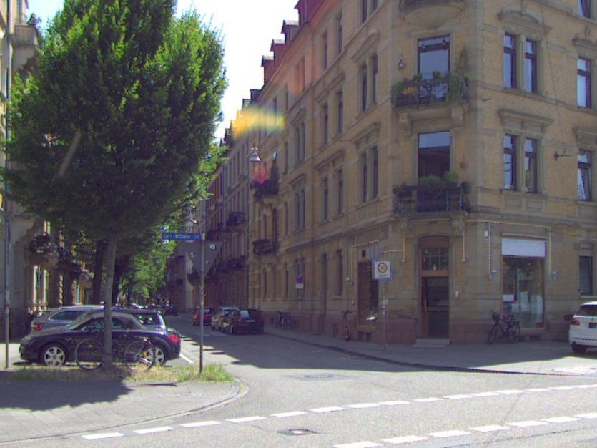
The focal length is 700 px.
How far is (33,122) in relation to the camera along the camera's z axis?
15.5 meters

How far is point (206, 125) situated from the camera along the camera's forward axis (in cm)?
1496

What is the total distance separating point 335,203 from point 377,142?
5537mm

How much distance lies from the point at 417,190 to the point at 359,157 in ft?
18.5

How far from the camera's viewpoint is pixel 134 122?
43.7 feet

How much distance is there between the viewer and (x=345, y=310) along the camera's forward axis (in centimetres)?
3033

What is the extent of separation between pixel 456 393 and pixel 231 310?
1078 inches

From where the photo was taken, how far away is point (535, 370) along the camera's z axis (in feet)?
47.9

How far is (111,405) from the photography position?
9.48 meters

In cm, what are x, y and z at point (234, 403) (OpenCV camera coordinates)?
(-90, 242, 968)

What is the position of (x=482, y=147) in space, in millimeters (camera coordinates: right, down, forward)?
(6468, -2541, 26239)

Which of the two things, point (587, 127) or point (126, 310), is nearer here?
point (126, 310)

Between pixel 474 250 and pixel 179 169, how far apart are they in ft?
47.0

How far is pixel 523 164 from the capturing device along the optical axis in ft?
93.0

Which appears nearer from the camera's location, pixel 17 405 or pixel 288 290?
pixel 17 405

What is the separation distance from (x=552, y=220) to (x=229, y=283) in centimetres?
3797

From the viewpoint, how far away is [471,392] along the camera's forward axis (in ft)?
35.4

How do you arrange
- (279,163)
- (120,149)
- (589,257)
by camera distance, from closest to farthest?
(120,149) → (589,257) → (279,163)

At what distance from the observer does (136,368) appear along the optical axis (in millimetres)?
13172

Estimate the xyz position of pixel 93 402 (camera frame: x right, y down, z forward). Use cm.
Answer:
(-289, 241, 953)

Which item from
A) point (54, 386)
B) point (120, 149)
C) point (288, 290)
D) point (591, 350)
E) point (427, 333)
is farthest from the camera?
point (288, 290)

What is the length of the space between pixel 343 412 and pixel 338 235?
78.4 feet

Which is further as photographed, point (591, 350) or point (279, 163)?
point (279, 163)
